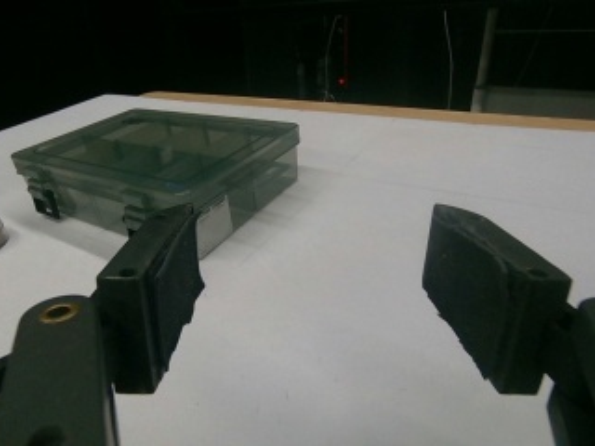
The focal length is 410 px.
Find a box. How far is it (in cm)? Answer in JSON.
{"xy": [147, 162], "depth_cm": 31.5}
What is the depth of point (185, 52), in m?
1.25
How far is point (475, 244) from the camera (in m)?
0.08
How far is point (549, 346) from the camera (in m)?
0.07
